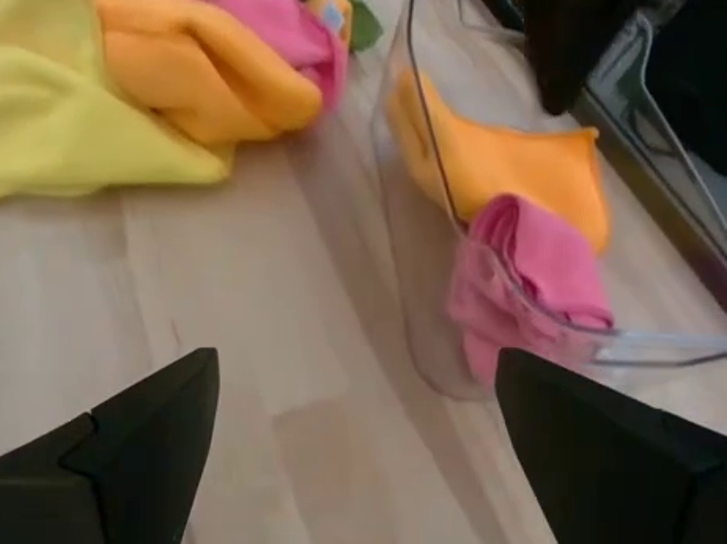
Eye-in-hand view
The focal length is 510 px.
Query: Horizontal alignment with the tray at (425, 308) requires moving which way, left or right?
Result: right
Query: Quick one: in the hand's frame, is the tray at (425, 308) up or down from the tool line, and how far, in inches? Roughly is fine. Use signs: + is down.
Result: 3
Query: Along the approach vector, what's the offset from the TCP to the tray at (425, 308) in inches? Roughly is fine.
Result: 7
